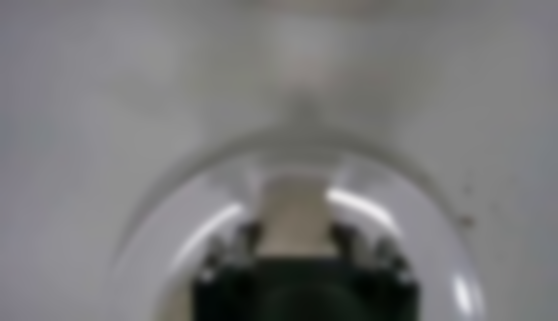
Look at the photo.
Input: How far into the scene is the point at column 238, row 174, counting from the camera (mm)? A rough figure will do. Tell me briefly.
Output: Estimated at 243 millimeters.
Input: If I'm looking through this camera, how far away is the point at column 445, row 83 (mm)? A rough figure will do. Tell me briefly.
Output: Somewhere near 273 millimeters.
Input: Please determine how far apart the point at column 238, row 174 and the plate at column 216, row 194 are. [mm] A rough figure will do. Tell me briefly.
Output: Just about 25 millimeters.
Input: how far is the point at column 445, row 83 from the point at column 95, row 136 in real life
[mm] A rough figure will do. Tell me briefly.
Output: About 327 millimeters, straight-line.
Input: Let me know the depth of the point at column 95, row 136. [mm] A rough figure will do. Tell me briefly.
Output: The depth is 248 millimeters.
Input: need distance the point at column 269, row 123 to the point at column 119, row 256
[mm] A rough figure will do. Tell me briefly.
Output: Just about 175 millimeters.
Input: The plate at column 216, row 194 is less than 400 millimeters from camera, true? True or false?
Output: True
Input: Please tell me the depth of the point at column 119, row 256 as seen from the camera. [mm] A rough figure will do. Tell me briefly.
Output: Around 247 millimeters.
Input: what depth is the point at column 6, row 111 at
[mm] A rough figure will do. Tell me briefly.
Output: Looks like 244 millimeters.
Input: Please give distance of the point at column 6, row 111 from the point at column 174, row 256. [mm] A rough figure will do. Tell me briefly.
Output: Just about 192 millimeters.
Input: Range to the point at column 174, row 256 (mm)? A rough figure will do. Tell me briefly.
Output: 242 millimeters or so.
